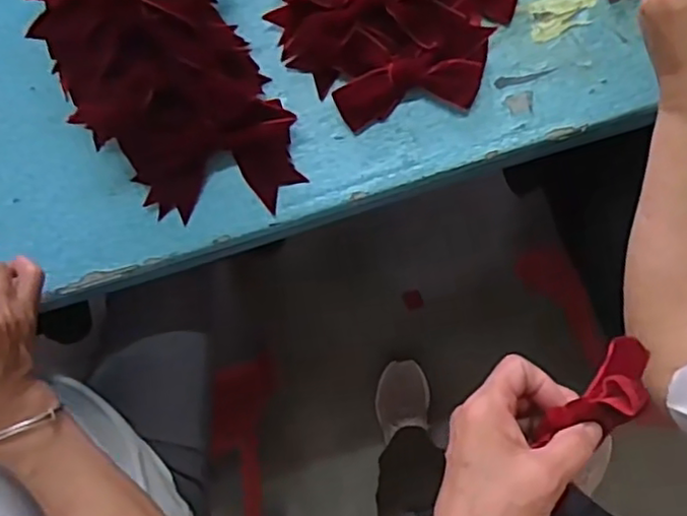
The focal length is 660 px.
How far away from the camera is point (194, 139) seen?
0.556 metres

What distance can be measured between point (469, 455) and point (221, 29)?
15.07 inches

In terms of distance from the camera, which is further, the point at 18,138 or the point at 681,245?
the point at 18,138

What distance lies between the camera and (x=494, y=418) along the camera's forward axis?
1.141ft

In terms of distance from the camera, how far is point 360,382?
142.9cm

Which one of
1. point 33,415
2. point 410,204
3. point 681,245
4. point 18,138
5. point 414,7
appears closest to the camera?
point 681,245

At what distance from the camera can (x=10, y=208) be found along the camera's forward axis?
1.918 ft

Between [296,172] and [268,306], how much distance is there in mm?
758

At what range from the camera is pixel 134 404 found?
0.688 meters

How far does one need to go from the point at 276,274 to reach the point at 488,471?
100.2cm

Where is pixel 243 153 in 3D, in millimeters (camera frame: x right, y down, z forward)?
(-86, -90, 570)

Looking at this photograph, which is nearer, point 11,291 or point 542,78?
point 11,291

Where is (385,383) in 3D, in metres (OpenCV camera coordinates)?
(0.079, 0.237, 1.238)

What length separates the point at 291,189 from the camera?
0.577 m

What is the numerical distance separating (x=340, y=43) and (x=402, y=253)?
0.916 metres

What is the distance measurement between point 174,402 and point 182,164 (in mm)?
264

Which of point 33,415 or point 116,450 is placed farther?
point 116,450

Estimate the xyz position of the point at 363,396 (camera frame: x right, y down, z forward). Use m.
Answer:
(0.045, 0.302, 1.433)

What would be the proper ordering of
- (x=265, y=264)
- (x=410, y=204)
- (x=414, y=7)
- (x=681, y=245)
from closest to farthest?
(x=681, y=245), (x=414, y=7), (x=265, y=264), (x=410, y=204)

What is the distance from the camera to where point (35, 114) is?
598 millimetres

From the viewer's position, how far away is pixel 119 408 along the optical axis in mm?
694

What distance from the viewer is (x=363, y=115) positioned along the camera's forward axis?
57.0 centimetres

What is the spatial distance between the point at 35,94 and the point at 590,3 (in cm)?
49.9
